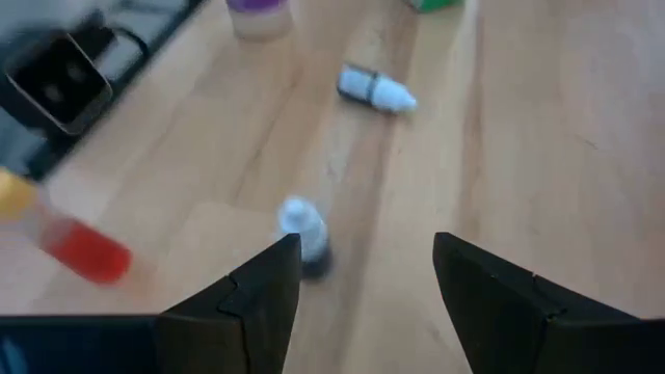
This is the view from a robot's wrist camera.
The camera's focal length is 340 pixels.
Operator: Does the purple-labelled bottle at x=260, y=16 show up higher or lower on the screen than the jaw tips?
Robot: higher
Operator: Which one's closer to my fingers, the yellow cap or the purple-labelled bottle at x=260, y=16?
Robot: yellow cap
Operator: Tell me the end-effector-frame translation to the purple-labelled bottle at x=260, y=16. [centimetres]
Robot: left 6.4, up 8.7 and forward 17.3
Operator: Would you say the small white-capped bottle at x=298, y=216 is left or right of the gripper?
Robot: left
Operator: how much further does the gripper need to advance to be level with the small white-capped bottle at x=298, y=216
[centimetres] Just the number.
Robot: 1.2
